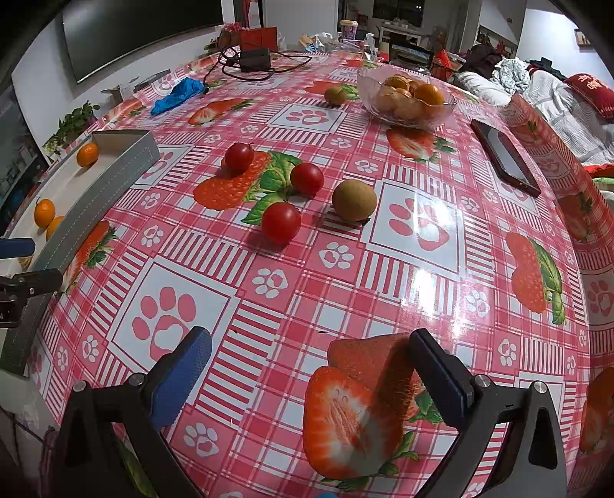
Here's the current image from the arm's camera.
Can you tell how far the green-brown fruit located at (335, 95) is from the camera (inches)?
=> Depth: 9.1 in.
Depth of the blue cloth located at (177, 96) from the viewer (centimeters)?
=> Maybe 28.2 cm.
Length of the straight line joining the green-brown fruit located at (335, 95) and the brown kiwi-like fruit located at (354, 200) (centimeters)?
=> Estimated: 19.1 cm.
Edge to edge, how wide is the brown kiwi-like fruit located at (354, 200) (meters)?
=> Probably around 0.027 m.
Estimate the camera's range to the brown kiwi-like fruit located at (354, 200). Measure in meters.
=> Roughly 0.131 m from the viewpoint.
